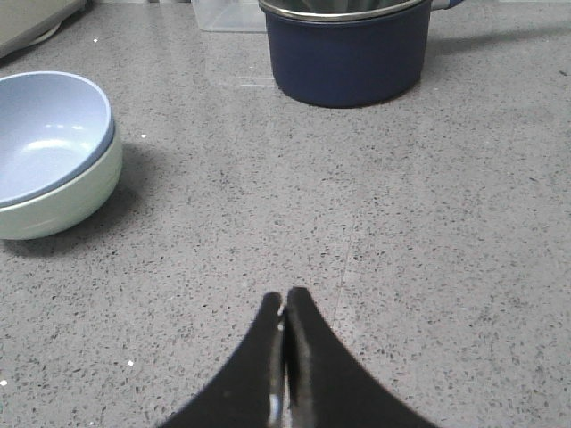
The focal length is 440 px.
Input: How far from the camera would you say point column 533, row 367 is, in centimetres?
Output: 23.0cm
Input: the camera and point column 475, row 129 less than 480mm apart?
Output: Yep
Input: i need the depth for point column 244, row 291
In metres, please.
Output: 0.282m
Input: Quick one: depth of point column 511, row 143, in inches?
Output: 14.3in
